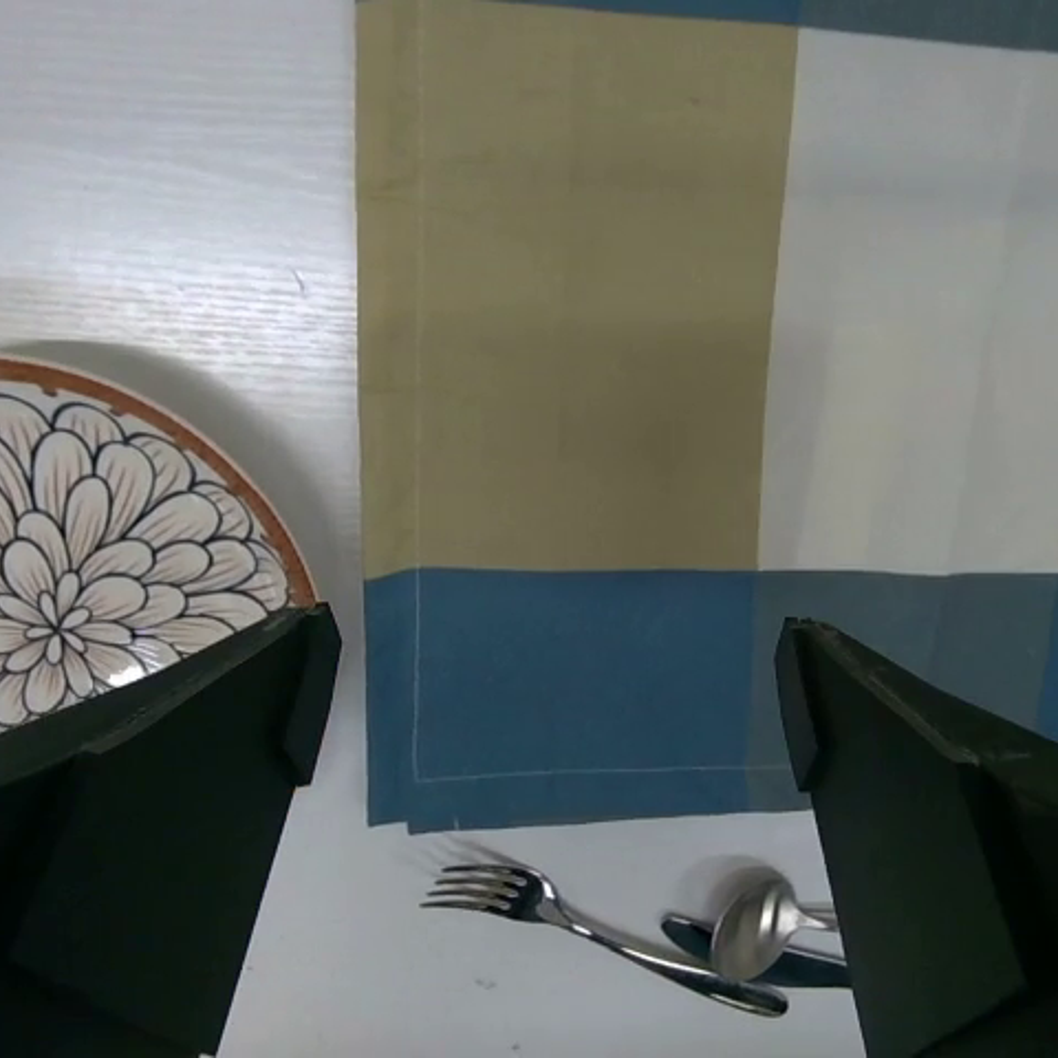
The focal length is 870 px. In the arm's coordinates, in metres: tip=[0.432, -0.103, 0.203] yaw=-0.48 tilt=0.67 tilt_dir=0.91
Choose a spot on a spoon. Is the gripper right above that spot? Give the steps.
Spoon: pixel (765, 913)
Where the gripper would land: (503, 474)
Error right in the picture ~ 0.113 m
Error up in the picture ~ -0.198 m
Picture right, in the arm's axes = (cos(yaw), sin(yaw)) = (cos(-0.48), sin(-0.48)) = (0.887, -0.462)
Picture up, in the arm's axes = (-sin(yaw), cos(yaw)) = (0.462, 0.887)
Move = error right * picture right + error up * picture up = 0.113 * (0.887, -0.462) + (-0.198) * (0.462, 0.887) = (0.009, -0.228) m
Goal = tip + move = (0.432, -0.103) + (0.009, -0.228) = (0.441, -0.331) m
Length of the move = sqrt(0.009**2 + (-0.228)**2) = 0.228 m
Lined up (within 0.02 m)? 0.228 >= 0.02, so no
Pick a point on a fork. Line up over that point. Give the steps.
Fork: pixel (521, 893)
Where the gripper would land: (503, 474)
Error right in the picture ~ 0.005 m
Error up in the picture ~ -0.187 m
Picture right, in the arm's axes = (cos(yaw), sin(yaw)) = (cos(-0.48), sin(-0.48)) = (0.887, -0.462)
Picture up, in the arm's axes = (-sin(yaw), cos(yaw)) = (0.462, 0.887)
Move = error right * picture right + error up * picture up = 0.005 * (0.887, -0.462) + (-0.187) * (0.462, 0.887) = (-0.082, -0.168) m
Goal = tip + move = (0.432, -0.103) + (-0.082, -0.168) = (0.350, -0.271) m
Length of the move = sqrt((-0.082)**2 + (-0.168)**2) = 0.187 m
Lined up to begin with (within 0.02 m)? 0.187 >= 0.02, so no
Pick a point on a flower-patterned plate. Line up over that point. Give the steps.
Flower-patterned plate: pixel (73, 541)
Where the gripper would land: (503, 474)
Error right in the picture ~ -0.154 m
Error up in the picture ~ -0.020 m
Picture right, in the arm's axes = (cos(yaw), sin(yaw)) = (cos(-0.48), sin(-0.48)) = (0.887, -0.462)
Picture up, in the arm's axes = (-sin(yaw), cos(yaw)) = (0.462, 0.887)
Move = error right * picture right + error up * picture up = -0.154 * (0.887, -0.462) + (-0.020) * (0.462, 0.887) = (-0.146, 0.053) m
Goal = tip + move = (0.432, -0.103) + (-0.146, 0.053) = (0.286, -0.050) m
Length of the move = sqrt((-0.146)**2 + 0.053**2) = 0.155 m
Lined up to begin with (within 0.02 m)? 0.155 >= 0.02, so no
